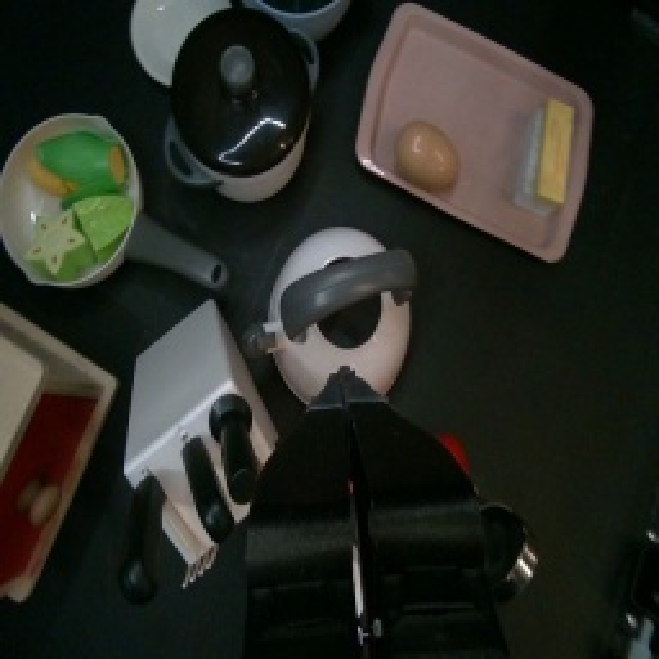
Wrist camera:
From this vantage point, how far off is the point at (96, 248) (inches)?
13.5
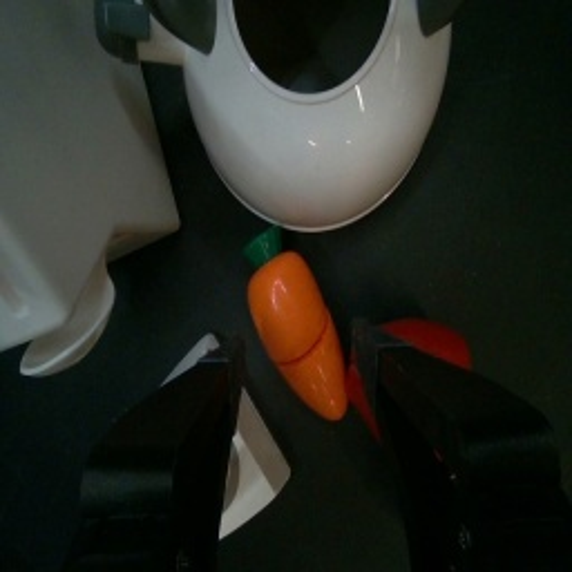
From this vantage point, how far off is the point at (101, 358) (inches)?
8.5
